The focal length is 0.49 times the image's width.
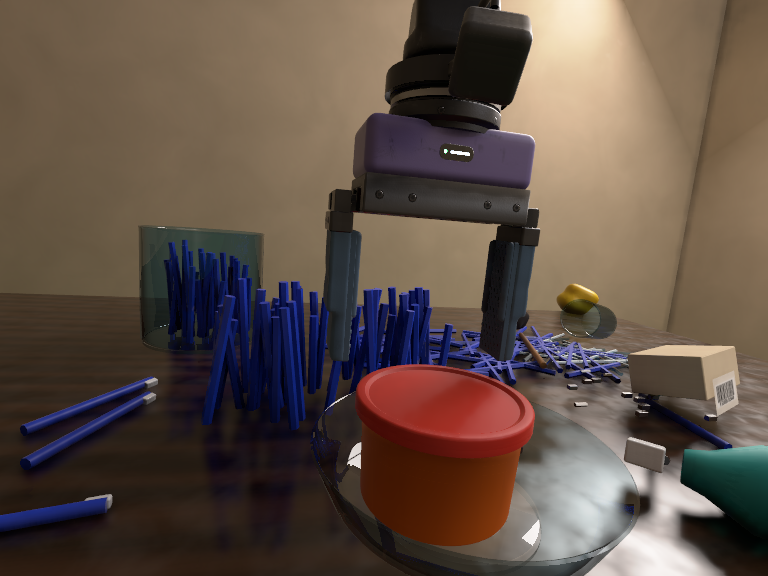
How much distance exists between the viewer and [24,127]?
63.66 inches

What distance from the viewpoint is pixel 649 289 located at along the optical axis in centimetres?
246.2

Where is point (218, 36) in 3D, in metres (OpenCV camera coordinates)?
(-0.727, -1.104, 1.721)

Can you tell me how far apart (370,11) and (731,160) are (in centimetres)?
213.2

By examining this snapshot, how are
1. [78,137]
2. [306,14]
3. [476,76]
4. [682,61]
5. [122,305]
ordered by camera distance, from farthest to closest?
[682,61] > [306,14] > [78,137] > [122,305] > [476,76]

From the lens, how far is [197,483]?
0.982ft

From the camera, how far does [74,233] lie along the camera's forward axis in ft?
5.629

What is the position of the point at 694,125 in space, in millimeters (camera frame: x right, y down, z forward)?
(1858, -972, 2346)

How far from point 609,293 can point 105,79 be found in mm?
2812

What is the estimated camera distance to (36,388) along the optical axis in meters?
0.433

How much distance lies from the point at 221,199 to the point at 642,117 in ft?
7.733

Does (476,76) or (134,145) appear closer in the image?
(476,76)

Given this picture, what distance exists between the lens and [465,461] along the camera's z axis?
17.6 centimetres

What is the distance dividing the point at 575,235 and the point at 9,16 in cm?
280.3

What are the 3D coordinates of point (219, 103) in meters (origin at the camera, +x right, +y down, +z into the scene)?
(-0.740, -0.830, 1.763)

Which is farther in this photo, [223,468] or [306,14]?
[306,14]

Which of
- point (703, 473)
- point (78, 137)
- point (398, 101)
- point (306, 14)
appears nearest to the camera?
point (398, 101)

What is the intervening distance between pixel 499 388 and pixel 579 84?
244.7cm

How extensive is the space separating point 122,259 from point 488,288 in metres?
1.968

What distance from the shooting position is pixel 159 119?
172.0 cm

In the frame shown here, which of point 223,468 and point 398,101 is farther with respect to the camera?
point 223,468

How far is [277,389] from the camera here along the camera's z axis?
38.1 centimetres

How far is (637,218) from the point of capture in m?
2.359
